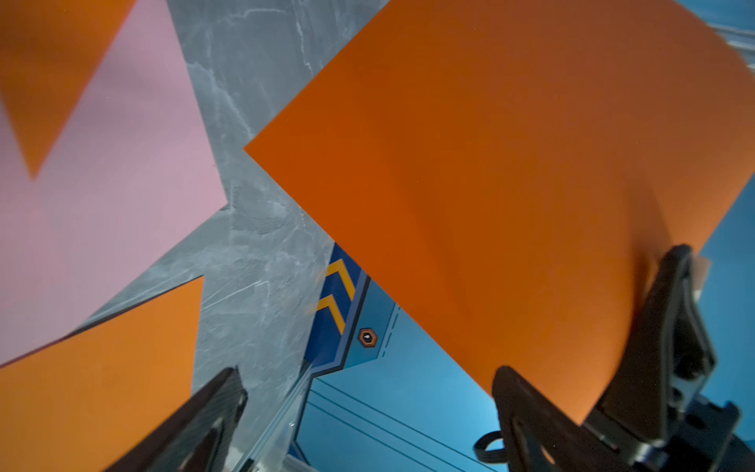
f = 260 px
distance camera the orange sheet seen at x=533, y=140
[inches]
5.2
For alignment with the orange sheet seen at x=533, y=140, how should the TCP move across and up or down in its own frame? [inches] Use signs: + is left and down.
[-3.2, -2.6]
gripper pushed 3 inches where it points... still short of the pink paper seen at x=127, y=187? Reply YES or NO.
NO
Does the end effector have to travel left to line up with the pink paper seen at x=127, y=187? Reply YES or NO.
YES
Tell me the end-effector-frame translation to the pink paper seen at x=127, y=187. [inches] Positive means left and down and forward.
[4.6, -1.9, 2.4]
